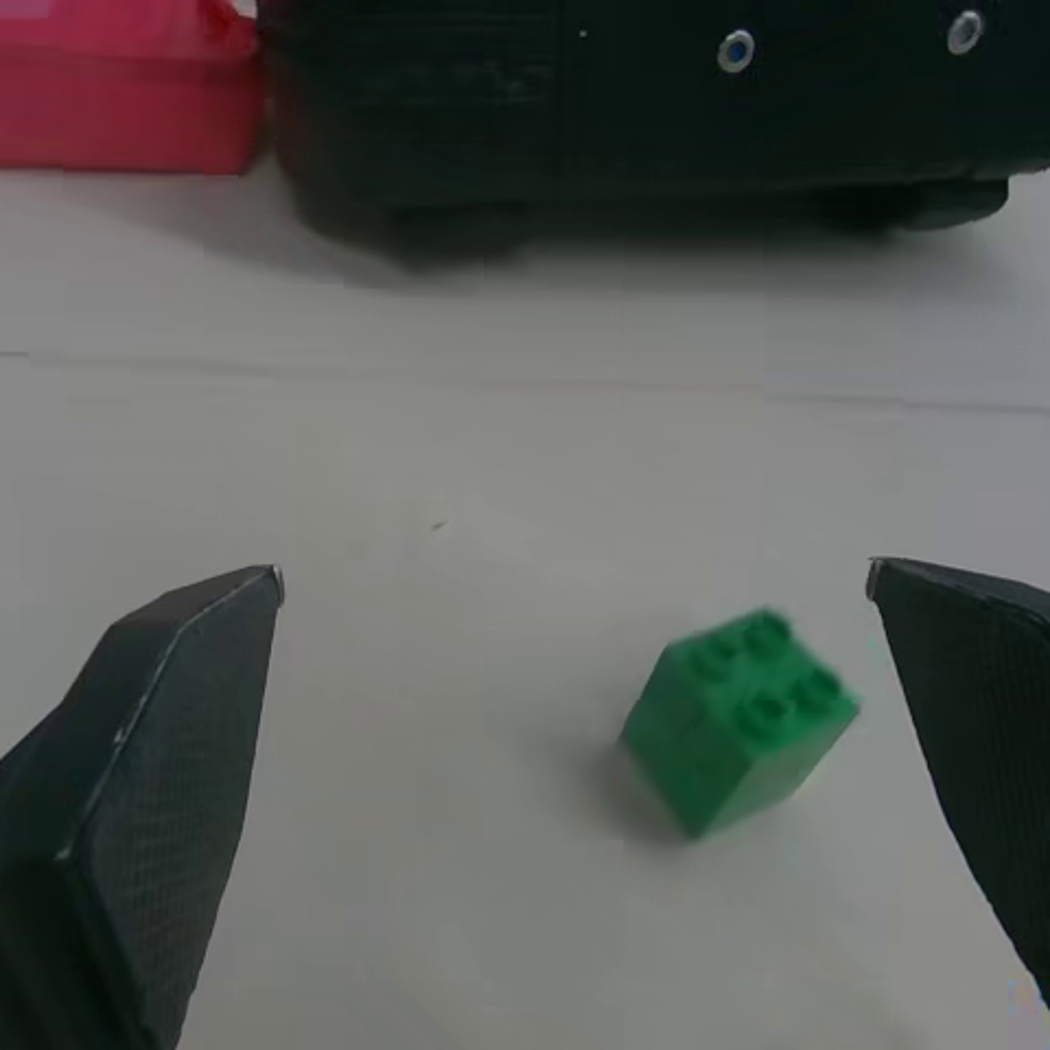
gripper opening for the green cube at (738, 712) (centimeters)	4.1
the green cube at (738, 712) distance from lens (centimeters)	15.8
